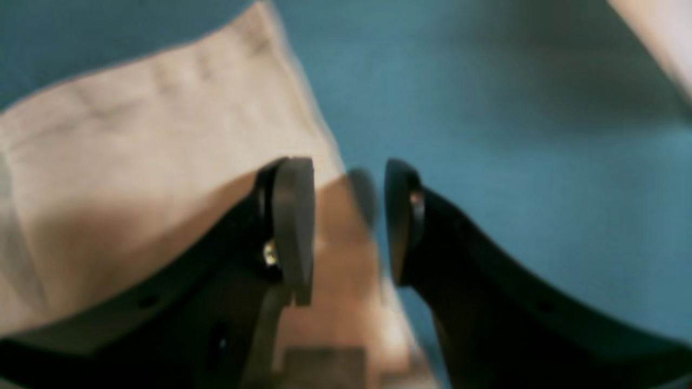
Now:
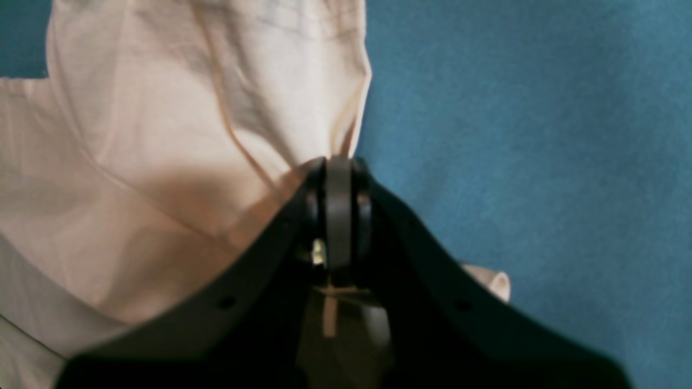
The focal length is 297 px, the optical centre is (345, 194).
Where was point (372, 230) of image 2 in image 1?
on the gripper
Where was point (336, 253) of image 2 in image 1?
moved
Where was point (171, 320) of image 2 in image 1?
on the gripper
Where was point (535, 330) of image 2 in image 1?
on the gripper
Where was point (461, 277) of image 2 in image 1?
on the gripper
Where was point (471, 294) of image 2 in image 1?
on the gripper
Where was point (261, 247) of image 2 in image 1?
on the gripper
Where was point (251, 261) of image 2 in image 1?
on the gripper
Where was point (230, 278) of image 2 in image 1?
on the gripper
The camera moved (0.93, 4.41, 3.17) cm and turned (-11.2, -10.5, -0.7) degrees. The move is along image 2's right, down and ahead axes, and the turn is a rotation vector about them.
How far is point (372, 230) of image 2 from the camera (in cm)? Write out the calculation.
Match in image 1: it moves with the camera, so can't triangulate
Depth by eye: about 9.3 cm
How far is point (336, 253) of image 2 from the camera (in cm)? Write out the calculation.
Match in image 1: it moved, so can't triangulate
Depth by eye: about 9.4 cm
